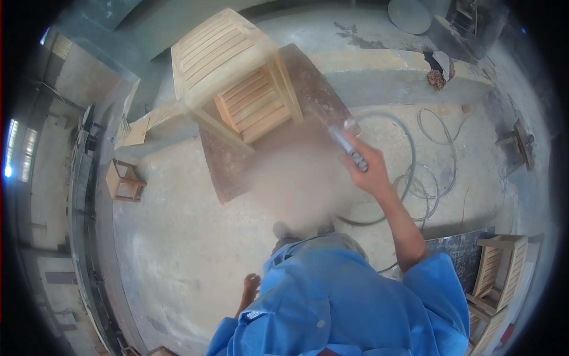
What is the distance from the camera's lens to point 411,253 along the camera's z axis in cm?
28.4

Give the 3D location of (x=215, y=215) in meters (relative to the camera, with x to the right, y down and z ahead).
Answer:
(-0.643, 0.328, 1.544)

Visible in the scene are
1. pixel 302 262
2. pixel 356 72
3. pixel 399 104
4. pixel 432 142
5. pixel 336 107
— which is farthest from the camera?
pixel 399 104

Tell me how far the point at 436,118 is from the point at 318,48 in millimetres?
1452

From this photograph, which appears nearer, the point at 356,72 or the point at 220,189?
the point at 220,189

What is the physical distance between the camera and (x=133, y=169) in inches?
76.70

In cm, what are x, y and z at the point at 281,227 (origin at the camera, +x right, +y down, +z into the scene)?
(-4.3, 37.1, 137.5)

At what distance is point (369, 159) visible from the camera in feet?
1.007

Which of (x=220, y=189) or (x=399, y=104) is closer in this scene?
(x=220, y=189)

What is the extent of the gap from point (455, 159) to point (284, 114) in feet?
5.249

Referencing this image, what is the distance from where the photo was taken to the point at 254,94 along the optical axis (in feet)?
2.432

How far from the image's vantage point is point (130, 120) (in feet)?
5.768

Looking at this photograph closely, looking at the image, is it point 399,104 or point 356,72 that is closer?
point 356,72

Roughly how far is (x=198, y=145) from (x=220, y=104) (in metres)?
0.997

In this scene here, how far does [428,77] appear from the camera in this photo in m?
0.918

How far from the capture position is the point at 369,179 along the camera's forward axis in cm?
31.6

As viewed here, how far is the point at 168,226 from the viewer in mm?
1711

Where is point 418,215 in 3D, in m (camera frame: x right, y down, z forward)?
(1.024, 0.286, 1.128)

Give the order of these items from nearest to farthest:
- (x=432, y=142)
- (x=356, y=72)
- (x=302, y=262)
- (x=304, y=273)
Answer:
(x=304, y=273) → (x=302, y=262) → (x=356, y=72) → (x=432, y=142)

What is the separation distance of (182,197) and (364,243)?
176.3cm

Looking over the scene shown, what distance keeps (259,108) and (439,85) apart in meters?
1.460

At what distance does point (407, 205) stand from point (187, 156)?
6.772 ft

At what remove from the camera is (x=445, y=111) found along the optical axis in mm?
1214
